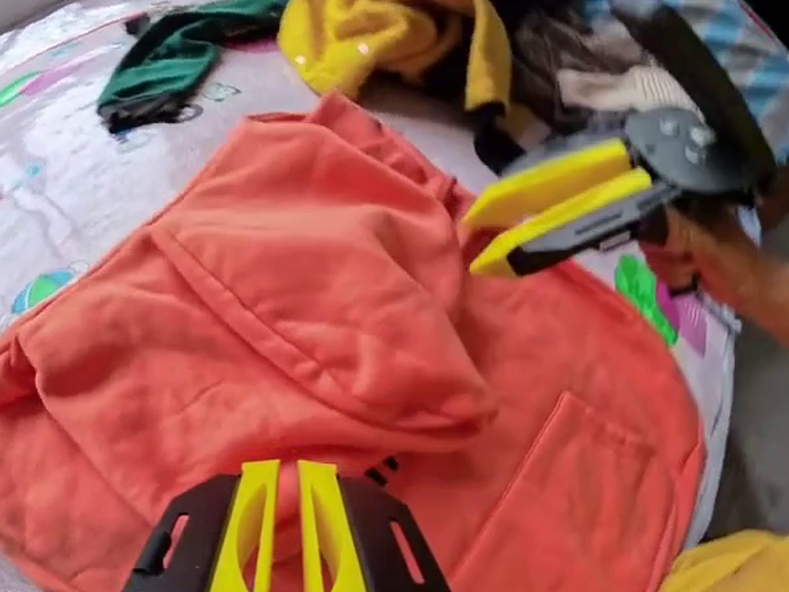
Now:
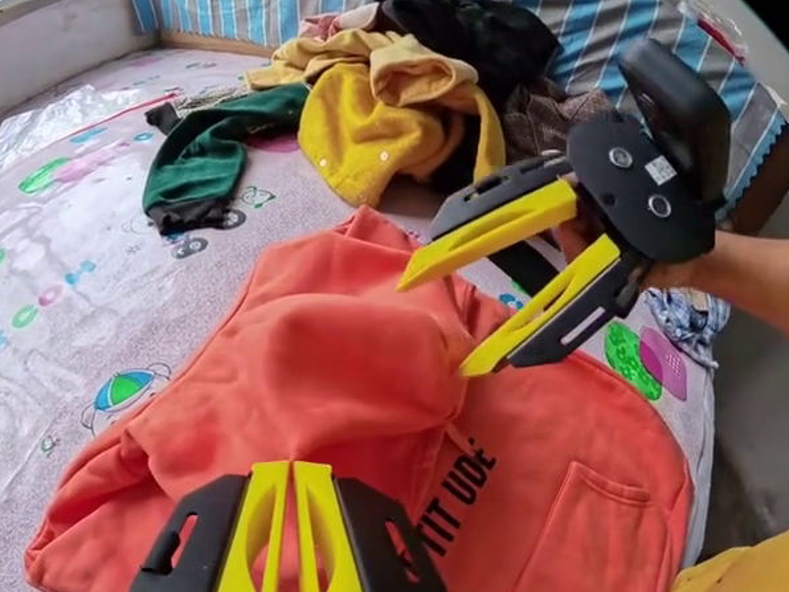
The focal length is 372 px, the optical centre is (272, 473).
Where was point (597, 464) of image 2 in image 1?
[596, 401]
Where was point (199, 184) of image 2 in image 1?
[159, 82]
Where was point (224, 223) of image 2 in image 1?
[178, 117]
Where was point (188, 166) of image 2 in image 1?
[153, 67]
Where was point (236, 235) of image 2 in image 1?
[188, 128]
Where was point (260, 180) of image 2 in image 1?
[228, 78]
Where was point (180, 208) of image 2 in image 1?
[132, 105]
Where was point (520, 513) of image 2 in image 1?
[493, 445]
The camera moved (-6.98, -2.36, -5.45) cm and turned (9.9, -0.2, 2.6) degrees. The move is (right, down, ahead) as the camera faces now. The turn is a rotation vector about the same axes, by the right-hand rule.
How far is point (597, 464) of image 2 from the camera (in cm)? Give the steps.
Match in image 1: (596, 401)
Lens distortion: too large to triangulate
Depth by eye ≈ 32.8 cm
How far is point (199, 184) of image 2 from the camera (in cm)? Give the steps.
Match in image 1: (159, 82)
Lens distortion: too large to triangulate
Depth by eye ≈ 48.0 cm
